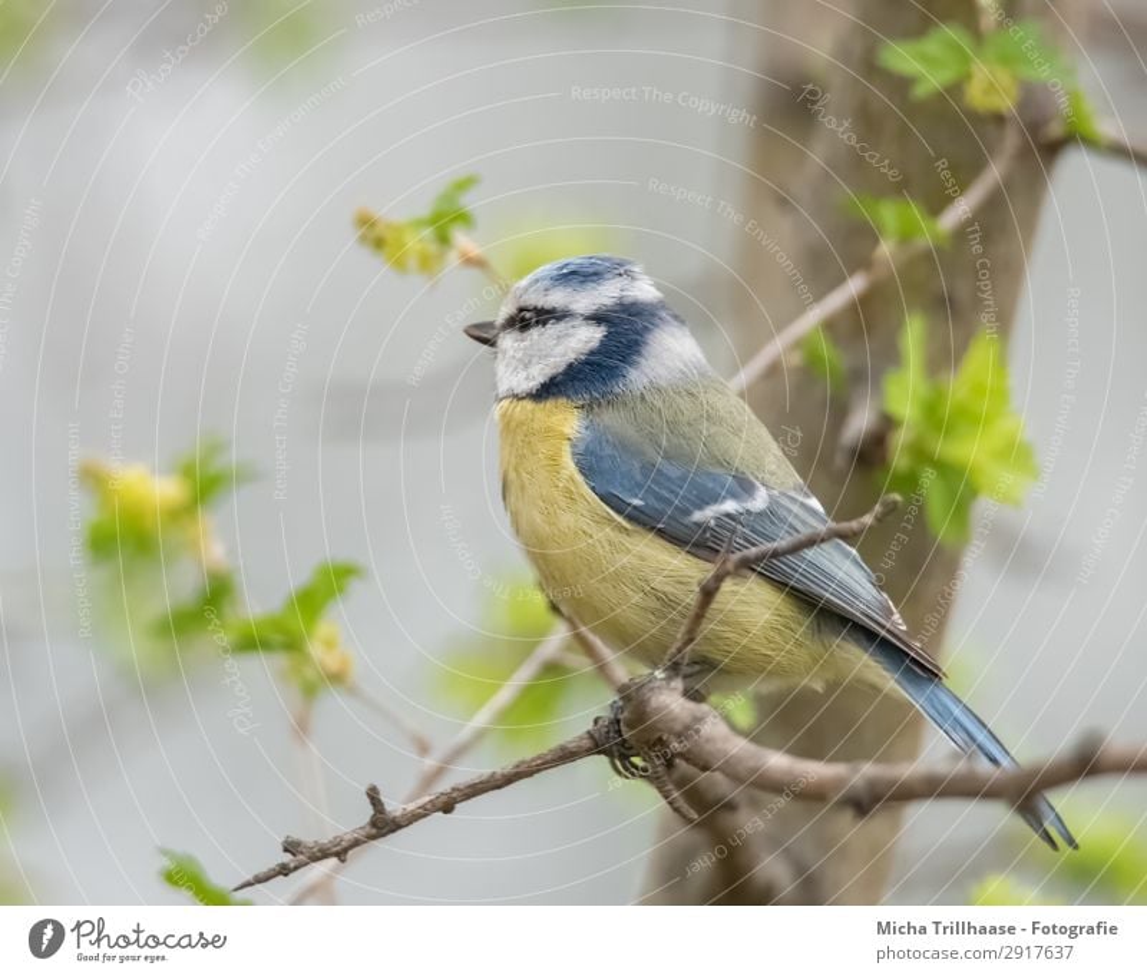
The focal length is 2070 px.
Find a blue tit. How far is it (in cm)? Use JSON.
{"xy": [681, 500], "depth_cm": 29.5}
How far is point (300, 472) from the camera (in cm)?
31.5
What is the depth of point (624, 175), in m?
0.32
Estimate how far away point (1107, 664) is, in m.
0.32
